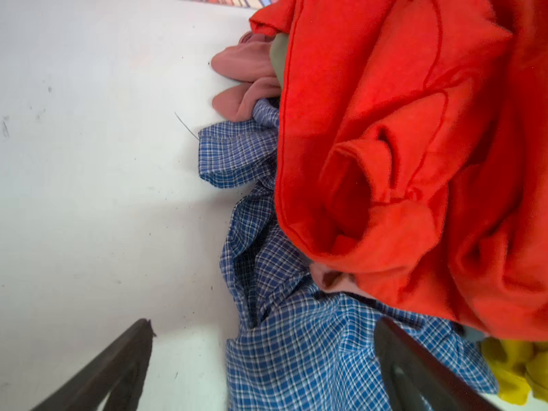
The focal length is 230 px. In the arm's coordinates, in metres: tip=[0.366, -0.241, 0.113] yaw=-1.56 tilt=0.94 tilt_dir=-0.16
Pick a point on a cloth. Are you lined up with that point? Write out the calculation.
Cloth: pixel (302, 361)
Going straight down, the gripper lands at: (239, 331)
Offset right in the image ≈ 0.038 m
Offset up in the image ≈ -0.015 m
Image right, in the arm's axes = (cos(yaw), sin(yaw)) = (cos(-1.56), sin(-1.56)) = (0.011, -1.000)
Image up, in the arm's axes = (-sin(yaw), cos(yaw)) = (1.000, 0.011)
Move = offset right × image right + offset up × image up = 0.038 × (0.011, -1.000) + (-0.015) × (1.000, 0.011) = (-0.015, -0.038) m
New position = tip + move = (0.366, -0.241) + (-0.015, -0.038) = (0.351, -0.279) m
Length of the move = √((-0.015)² + (-0.038)²) = 0.041 m
Lined up (within 0.02 m)? 0.041 ≥ 0.02, so no
